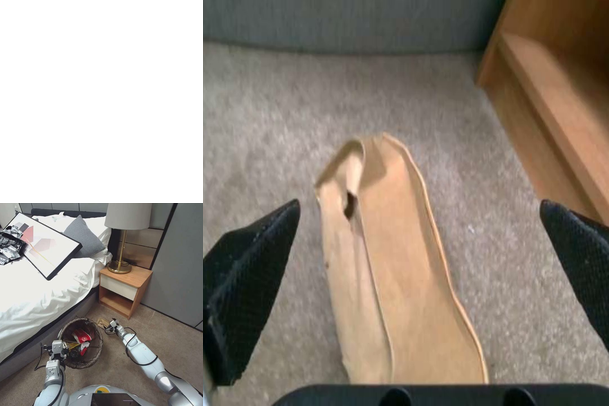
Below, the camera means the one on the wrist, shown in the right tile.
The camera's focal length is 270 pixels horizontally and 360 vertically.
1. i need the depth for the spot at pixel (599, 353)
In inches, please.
Its depth is about 13.1 in.
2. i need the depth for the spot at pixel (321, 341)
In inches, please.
Its depth is about 9.7 in.
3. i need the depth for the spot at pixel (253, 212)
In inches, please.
Its depth is about 10.9 in.
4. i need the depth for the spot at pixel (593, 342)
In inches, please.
Its depth is about 13.3 in.
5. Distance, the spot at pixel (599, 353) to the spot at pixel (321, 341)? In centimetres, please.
That's roughly 32.2 cm.
